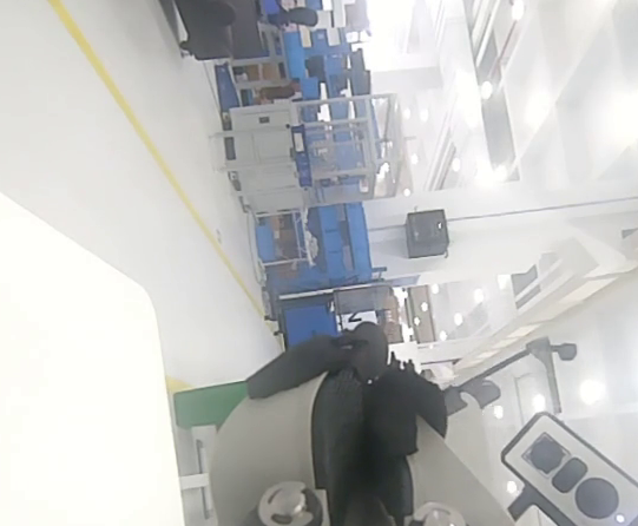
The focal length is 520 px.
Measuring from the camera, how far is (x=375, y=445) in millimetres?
114

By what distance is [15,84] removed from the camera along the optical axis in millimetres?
2049

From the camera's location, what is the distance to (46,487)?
0.473 m

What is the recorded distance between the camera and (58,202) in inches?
84.72

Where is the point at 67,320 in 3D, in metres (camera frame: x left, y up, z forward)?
(0.264, -0.070, 0.597)

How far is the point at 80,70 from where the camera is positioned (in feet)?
8.608

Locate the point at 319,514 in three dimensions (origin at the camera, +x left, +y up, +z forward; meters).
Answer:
(0.000, -0.044, 0.084)

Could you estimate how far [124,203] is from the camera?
2.772 m

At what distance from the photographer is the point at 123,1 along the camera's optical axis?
339.2cm

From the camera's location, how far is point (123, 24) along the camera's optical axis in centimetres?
331.1

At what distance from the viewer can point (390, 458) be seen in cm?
10.8

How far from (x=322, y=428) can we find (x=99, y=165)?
2675 millimetres

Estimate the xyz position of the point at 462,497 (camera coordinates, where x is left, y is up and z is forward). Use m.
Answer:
(-0.028, -0.045, 0.091)
